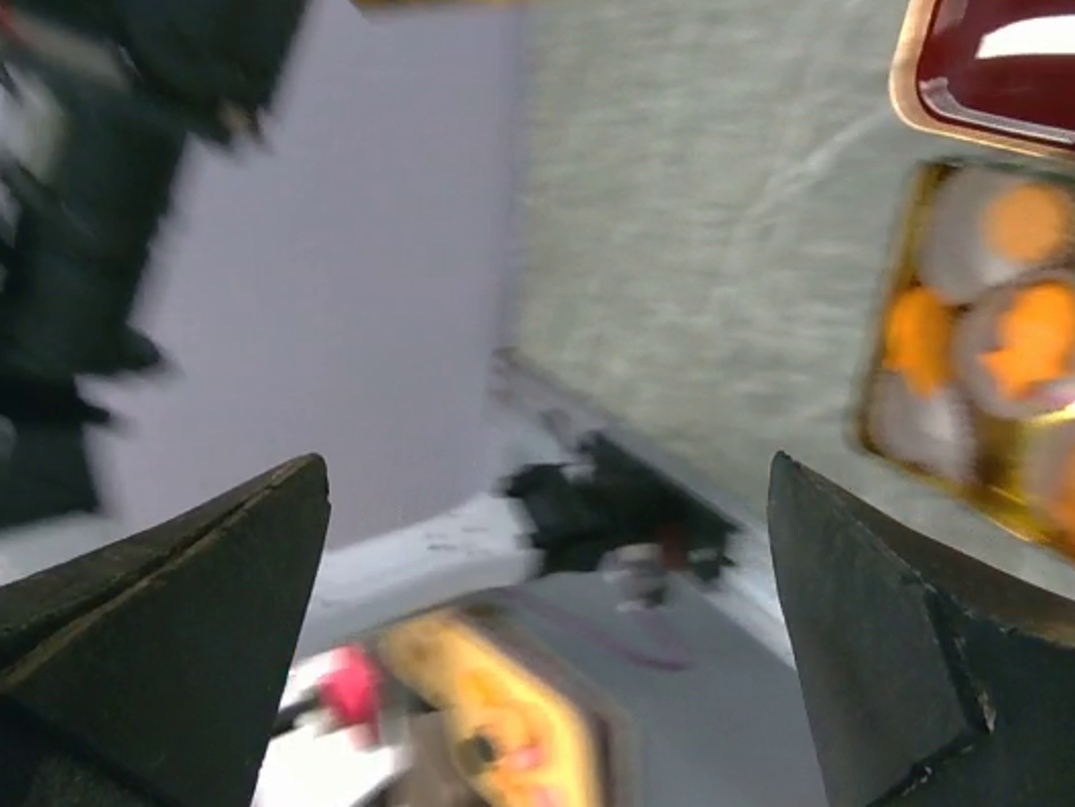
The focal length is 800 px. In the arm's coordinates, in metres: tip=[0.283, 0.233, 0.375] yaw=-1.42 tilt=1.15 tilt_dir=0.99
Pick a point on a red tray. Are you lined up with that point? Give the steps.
Red tray: pixel (1055, 25)
Where the gripper would land if lowered straight down: right of the picture
Gap right in the picture ≈ -0.114 m
Gap up in the picture ≈ 0.132 m
Picture right, in the arm's axes = (cos(yaw), sin(yaw)) = (cos(-1.42), sin(-1.42)) = (0.150, -0.989)
Picture up, in the arm's axes = (-sin(yaw), cos(yaw)) = (0.989, 0.150)
Move = gap right × picture right + gap up × picture up = -0.114 × (0.150, -0.989) + 0.132 × (0.989, 0.150) = (0.113, 0.133) m
Goal = tip + move = (0.283, 0.233) + (0.113, 0.133) = (0.396, 0.366) m
Length of the move = √(0.113² + 0.133²) = 0.175 m
Lined up (within 0.02 m)? 0.175 ≥ 0.02, so no
